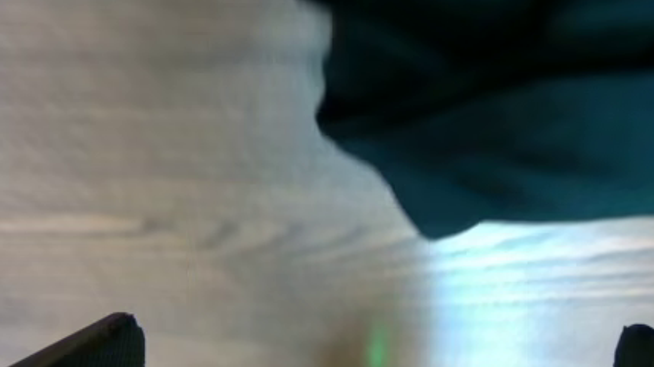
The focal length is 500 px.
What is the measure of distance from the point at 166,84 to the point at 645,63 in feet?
0.52

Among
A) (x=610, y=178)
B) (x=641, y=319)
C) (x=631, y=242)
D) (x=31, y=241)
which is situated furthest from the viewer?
(x=31, y=241)

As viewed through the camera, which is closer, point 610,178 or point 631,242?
point 610,178

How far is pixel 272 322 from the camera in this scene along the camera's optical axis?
29.9 centimetres

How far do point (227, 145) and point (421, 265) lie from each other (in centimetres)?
10.7

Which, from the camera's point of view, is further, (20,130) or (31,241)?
(31,241)

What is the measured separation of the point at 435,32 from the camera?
0.473 ft

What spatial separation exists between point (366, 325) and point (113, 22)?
201 millimetres

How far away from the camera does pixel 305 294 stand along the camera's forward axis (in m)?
0.27

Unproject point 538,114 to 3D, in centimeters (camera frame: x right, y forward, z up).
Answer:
(7.0, 15.6, 2.3)

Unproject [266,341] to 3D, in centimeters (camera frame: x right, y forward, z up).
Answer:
(-3.7, 32.0, -9.9)

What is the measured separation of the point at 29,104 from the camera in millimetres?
201

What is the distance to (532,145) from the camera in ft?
0.54

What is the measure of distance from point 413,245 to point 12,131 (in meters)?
0.17

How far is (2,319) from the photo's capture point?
35.0 centimetres

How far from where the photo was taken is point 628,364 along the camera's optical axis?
86mm

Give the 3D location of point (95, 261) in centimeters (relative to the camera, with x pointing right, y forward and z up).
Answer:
(-12.2, 27.9, -4.1)

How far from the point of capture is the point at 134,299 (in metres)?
0.30

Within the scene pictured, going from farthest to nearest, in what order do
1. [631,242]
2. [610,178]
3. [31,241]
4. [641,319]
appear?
[31,241] > [641,319] > [631,242] > [610,178]

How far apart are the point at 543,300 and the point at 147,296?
219 millimetres

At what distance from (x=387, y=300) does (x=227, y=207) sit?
0.10m

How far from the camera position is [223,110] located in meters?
0.18

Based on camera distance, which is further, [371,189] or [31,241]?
[31,241]
